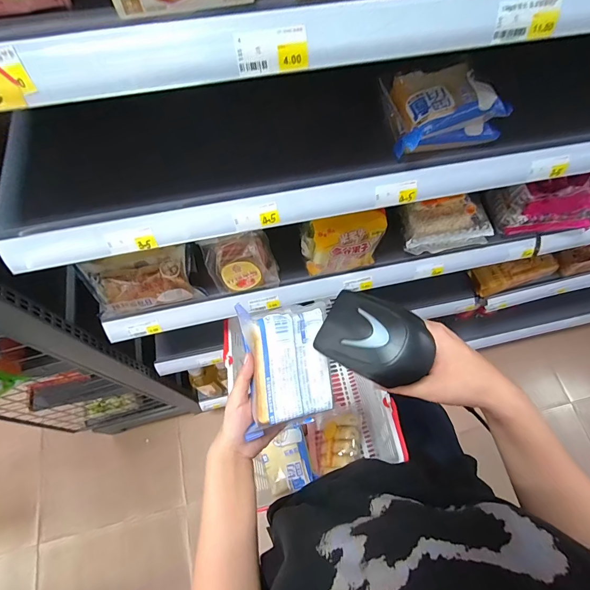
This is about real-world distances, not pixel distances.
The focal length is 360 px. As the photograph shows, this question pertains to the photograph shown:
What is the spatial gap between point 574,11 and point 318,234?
1.222 ft

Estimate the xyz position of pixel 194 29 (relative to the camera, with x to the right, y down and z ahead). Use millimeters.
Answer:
(-80, -212, 307)

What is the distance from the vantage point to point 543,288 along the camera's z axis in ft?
3.37

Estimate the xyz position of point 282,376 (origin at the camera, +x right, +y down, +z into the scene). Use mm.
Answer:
(-13, 88, 375)

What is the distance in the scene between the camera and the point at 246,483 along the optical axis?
37.8 cm

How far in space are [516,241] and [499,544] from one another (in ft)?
2.17

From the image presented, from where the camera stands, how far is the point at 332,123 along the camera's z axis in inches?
20.80

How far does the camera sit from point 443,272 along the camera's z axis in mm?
740

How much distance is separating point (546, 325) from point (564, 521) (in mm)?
1527

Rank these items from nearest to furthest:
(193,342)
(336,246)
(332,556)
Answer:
(332,556) < (336,246) < (193,342)

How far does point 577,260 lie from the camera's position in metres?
0.96

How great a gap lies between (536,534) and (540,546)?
10 millimetres

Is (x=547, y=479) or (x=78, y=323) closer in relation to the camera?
(x=547, y=479)

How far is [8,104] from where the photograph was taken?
308mm

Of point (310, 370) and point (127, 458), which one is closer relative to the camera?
point (310, 370)

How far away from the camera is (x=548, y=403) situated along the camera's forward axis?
145.2 cm

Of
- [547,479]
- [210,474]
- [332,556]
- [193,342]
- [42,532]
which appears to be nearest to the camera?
[332,556]

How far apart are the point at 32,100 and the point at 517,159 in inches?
22.32

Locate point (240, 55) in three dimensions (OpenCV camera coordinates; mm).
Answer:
(-44, -197, 313)

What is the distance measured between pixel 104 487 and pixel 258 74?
1444 millimetres

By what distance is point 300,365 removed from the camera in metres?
0.38

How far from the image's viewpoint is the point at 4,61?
0.959 ft

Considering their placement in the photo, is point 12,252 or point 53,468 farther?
point 53,468
